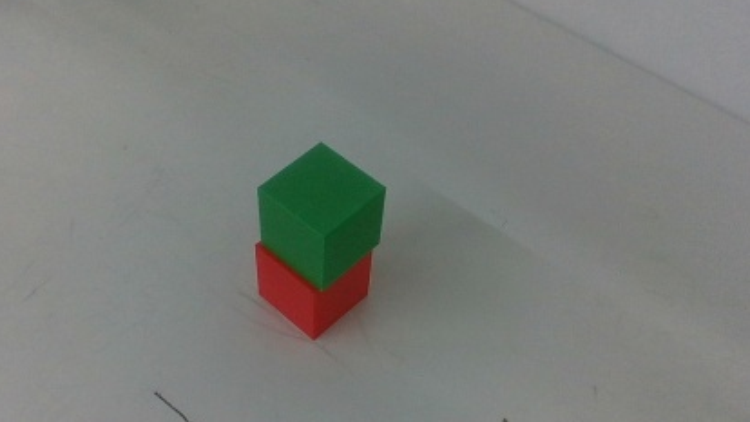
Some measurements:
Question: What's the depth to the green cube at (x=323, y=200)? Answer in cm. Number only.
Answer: 43.5

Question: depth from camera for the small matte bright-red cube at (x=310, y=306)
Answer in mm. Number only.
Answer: 484

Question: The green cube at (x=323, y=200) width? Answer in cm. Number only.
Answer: 7.0

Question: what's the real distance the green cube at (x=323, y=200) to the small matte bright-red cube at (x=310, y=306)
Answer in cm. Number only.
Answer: 7.7

